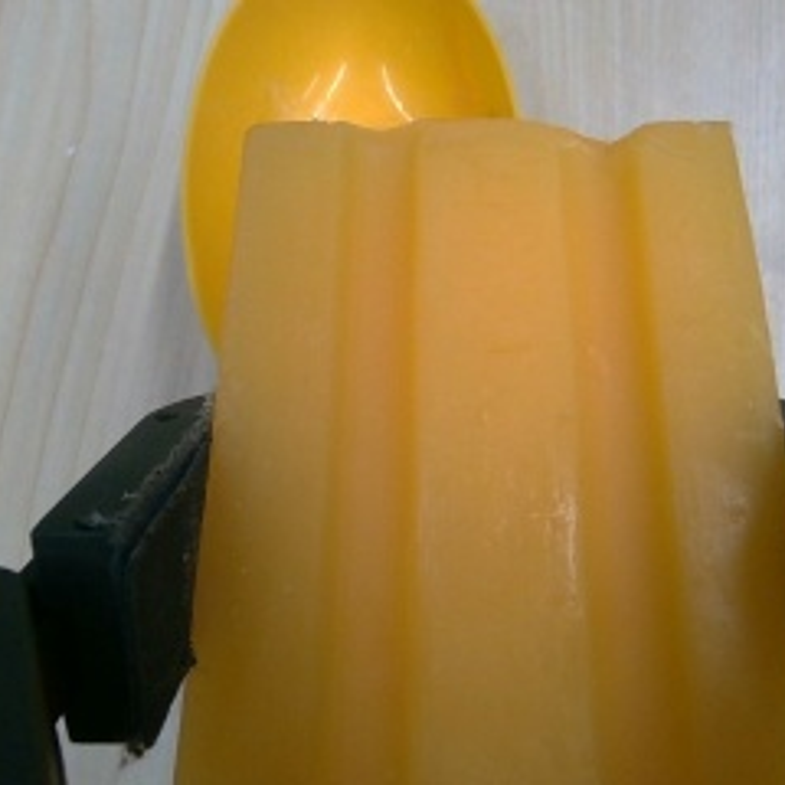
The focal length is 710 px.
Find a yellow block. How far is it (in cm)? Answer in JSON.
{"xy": [502, 596], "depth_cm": 7.7}
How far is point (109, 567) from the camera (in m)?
0.064
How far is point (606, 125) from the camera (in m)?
0.220
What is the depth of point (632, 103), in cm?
22.1
